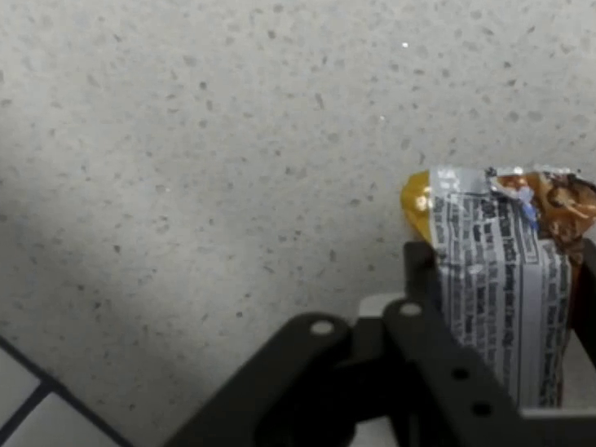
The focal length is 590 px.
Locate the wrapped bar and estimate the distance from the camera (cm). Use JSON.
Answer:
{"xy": [496, 288], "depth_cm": 14.3}

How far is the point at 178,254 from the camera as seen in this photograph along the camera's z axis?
0.704 feet

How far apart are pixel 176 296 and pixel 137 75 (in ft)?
0.259

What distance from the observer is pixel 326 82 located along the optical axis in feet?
0.576

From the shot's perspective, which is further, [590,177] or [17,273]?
[17,273]

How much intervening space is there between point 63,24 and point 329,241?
10.3cm

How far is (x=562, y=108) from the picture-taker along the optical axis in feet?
0.532

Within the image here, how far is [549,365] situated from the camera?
0.492 ft

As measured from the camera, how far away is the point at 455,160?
0.177m

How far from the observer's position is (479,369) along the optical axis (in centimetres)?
9.5

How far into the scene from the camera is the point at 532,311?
14.4 centimetres

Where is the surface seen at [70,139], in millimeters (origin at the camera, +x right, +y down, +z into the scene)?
(-71, -27, 204)

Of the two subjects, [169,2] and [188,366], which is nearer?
[169,2]

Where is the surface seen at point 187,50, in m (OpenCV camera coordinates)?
(-0.032, -0.051, 0.181)

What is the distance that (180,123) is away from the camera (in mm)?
192

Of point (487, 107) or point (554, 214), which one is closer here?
point (554, 214)

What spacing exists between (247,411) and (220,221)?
11.4 cm

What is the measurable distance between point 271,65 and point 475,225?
7.7cm
